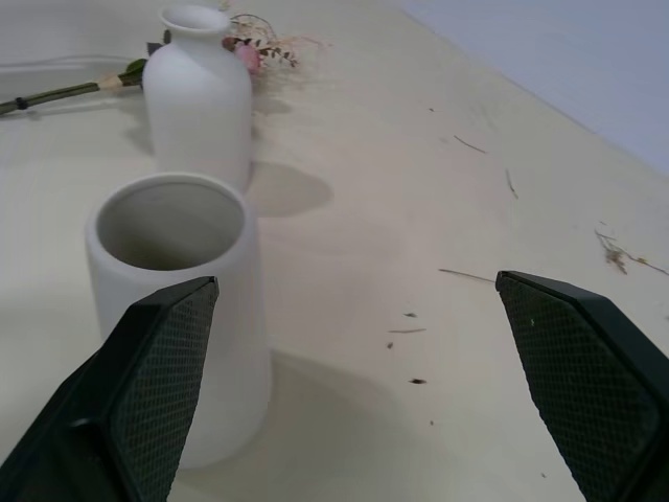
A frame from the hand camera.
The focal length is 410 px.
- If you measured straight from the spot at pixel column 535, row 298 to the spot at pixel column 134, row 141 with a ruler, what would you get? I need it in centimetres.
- About 38.3 cm, straight-line.
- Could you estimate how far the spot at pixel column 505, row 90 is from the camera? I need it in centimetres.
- Its depth is about 60.7 cm.
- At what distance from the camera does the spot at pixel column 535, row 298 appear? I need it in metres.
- It's roughly 0.086 m from the lens.
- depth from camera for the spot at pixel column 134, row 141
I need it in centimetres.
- Estimated at 37.8 cm.
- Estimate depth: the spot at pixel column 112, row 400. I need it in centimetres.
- Somewhere near 5.8 cm.
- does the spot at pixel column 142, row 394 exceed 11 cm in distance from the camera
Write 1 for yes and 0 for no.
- 0
